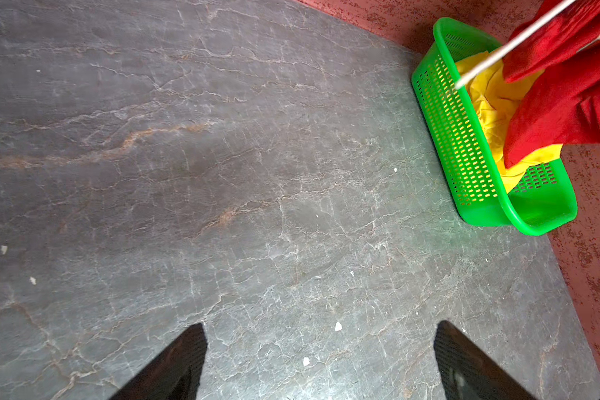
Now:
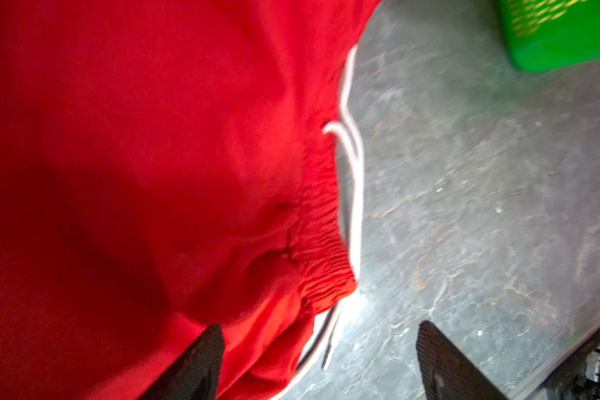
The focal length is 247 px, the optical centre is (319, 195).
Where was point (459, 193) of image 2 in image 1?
[432, 316]
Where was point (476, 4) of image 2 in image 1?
[433, 183]
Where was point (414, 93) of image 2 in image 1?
[395, 243]
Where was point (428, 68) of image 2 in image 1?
[404, 226]
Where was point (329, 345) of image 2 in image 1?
out of view
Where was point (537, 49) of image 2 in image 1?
[474, 215]
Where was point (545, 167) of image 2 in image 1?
[497, 294]
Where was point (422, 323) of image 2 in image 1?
on the gripper
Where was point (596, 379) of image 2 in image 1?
out of view
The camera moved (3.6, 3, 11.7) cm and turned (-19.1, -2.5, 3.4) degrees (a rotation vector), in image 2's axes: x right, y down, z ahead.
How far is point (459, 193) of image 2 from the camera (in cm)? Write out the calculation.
Match in image 1: (432, 316)
Lens distortion: small, but non-square pixels can throw off triangulation
Depth by eye ~ 25.5 cm
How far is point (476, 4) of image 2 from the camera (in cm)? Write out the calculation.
Match in image 1: (433, 183)
Lens distortion: small, but non-square pixels can throw off triangulation
Depth by eye ~ 28.1 cm
